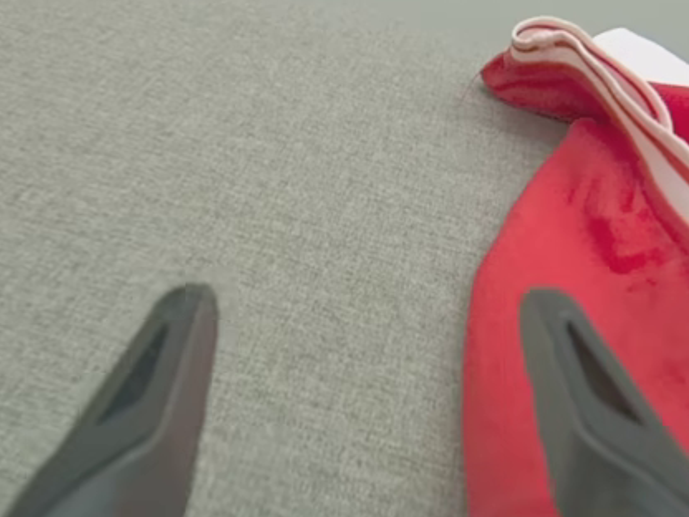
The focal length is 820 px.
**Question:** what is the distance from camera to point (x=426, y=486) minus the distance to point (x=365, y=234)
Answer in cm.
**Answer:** -6.3

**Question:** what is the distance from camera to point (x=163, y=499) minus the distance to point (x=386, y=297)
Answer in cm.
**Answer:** -13.3

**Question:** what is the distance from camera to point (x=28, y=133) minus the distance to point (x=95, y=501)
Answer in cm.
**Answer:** 17.4

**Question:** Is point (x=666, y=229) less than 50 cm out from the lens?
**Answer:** yes

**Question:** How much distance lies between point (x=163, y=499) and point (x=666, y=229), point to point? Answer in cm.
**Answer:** 17.2

